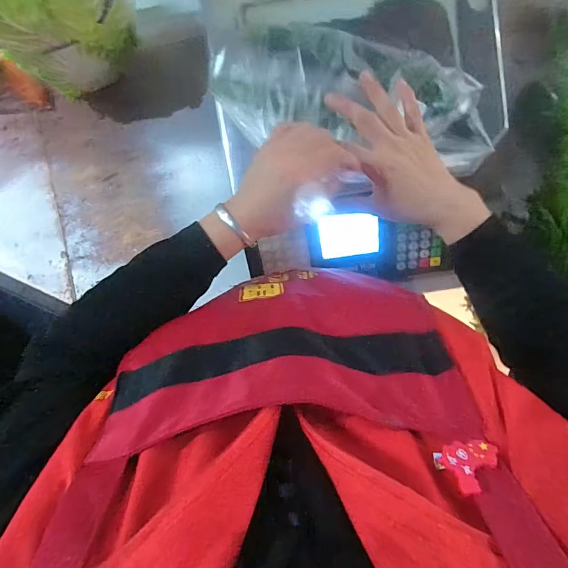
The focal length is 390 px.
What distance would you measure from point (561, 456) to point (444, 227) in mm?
222

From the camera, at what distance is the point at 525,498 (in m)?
0.203

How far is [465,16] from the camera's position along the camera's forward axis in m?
0.445

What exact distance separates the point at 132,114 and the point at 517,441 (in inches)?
26.98

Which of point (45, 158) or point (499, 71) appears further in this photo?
point (45, 158)

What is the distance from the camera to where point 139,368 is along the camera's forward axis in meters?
0.296

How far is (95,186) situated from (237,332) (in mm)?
499

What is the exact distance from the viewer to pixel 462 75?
0.427 metres

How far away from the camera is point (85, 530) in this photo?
0.673 ft

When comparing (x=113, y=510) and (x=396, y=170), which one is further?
(x=396, y=170)

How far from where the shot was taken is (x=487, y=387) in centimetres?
25.8

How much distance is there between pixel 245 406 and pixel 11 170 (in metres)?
0.673

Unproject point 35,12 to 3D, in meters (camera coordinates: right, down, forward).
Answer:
(-0.259, -0.285, 0.391)

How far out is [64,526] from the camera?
0.677ft

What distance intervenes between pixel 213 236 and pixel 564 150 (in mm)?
499

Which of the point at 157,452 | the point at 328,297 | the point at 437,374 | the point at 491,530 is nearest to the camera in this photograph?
the point at 491,530

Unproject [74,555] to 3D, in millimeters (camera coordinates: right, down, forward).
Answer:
(-102, 131, 199)

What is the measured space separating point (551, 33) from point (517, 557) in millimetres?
700

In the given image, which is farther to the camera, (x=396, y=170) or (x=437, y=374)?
(x=396, y=170)

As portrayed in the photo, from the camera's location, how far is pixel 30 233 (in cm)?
67.0

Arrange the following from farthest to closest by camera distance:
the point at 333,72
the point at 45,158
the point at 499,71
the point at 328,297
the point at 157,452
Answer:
the point at 45,158 → the point at 499,71 → the point at 333,72 → the point at 328,297 → the point at 157,452

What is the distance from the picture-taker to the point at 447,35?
1.484 feet

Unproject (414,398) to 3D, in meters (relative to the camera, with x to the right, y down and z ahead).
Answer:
(0.083, 0.072, 0.253)
